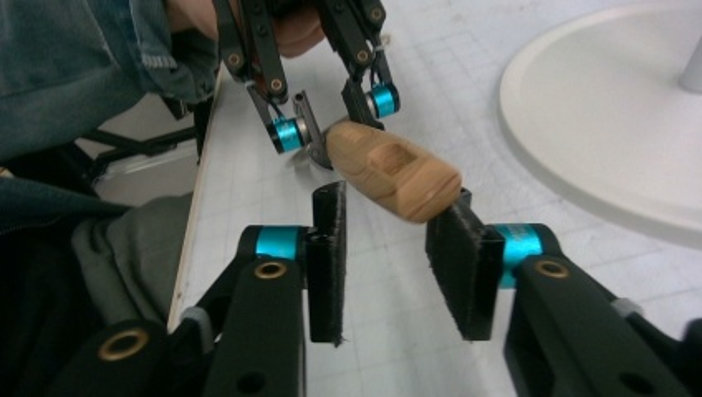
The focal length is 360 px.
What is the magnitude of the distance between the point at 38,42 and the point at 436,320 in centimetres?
34.5

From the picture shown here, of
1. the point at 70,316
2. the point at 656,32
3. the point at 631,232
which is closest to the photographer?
the point at 631,232

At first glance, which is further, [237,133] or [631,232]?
[237,133]

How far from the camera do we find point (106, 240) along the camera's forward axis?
356 mm

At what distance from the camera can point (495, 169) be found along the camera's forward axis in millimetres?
207

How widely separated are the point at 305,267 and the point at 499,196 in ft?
0.487

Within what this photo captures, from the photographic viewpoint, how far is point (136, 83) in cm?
31.1

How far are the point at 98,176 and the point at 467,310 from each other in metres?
1.807

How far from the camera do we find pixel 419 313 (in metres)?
0.164

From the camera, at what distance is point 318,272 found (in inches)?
3.01

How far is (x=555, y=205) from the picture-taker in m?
0.182

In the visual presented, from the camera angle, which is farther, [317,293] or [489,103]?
[489,103]

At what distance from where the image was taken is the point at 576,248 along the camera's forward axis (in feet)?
0.541

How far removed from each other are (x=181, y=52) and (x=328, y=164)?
205mm

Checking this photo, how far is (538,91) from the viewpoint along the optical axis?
22.7 centimetres

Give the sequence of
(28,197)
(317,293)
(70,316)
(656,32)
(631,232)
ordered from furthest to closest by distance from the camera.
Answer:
(28,197), (70,316), (656,32), (631,232), (317,293)

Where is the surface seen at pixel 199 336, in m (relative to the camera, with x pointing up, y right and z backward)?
(-0.025, -0.027, -0.065)

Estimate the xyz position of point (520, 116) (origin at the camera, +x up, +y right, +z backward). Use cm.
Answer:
(4.9, 10.3, -21.6)

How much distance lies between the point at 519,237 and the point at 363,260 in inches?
4.60

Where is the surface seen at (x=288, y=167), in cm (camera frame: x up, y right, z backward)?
(2.2, -4.3, -25.5)

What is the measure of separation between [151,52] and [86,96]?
0.304 ft

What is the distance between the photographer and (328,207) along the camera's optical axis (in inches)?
3.41
